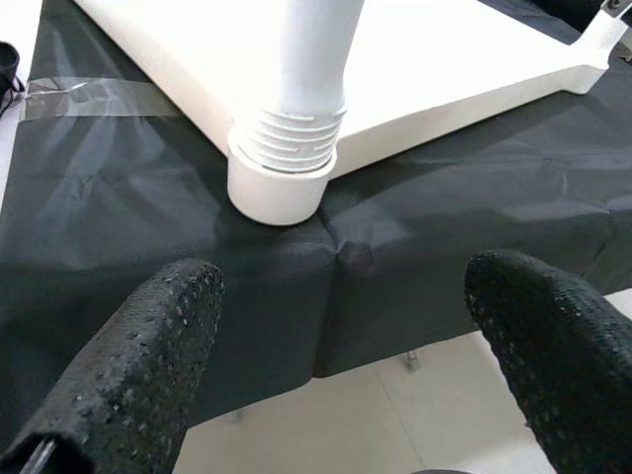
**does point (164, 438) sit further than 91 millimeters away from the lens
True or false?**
false

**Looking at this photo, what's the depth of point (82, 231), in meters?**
0.167

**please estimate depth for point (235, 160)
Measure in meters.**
0.176

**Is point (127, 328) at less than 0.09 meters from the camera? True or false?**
true

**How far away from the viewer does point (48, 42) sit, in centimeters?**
26.1

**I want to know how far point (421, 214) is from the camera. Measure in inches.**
9.0

